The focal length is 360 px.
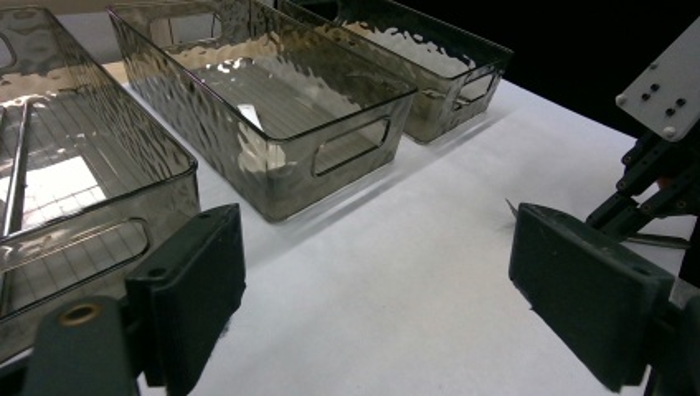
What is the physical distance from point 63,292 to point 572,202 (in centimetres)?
40.3

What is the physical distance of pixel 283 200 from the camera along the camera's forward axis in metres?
0.256

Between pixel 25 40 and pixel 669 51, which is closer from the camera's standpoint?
pixel 669 51

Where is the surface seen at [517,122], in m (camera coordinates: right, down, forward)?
(0.215, -0.097, 0.457)

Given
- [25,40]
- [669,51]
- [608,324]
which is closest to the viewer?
[608,324]

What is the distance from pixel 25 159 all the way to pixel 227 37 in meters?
0.248

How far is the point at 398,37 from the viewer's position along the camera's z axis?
517 mm

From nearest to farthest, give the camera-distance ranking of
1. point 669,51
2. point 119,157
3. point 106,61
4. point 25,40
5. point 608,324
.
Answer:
1. point 608,324
2. point 669,51
3. point 119,157
4. point 25,40
5. point 106,61

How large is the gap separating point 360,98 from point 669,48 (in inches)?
9.18

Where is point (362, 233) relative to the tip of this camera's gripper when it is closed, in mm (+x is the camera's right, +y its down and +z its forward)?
(0, 20, 165)

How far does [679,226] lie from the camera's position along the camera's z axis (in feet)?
1.144

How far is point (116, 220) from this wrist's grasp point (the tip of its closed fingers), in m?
0.134

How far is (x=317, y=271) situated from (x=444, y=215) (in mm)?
126

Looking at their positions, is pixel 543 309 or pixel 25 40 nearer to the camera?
pixel 543 309

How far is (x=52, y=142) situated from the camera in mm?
293

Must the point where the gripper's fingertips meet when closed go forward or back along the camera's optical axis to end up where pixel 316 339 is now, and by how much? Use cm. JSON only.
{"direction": "forward", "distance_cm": 9.8}

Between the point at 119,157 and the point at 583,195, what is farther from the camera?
the point at 583,195

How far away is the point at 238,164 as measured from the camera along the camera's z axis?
26.3 cm

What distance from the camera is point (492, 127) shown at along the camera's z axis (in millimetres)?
437

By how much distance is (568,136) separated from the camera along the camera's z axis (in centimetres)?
45.2

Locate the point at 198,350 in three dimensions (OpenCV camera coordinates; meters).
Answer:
(-0.031, 0.031, 0.073)

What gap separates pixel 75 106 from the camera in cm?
33.3

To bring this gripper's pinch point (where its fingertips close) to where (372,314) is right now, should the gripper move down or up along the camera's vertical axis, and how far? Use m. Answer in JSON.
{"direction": "down", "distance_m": 0.067}

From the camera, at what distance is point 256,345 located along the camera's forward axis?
0.203 metres

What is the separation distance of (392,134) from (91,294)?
0.790ft

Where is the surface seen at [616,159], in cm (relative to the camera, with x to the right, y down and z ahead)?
(32.2, -4.7, 42.9)

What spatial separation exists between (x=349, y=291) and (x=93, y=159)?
0.232m
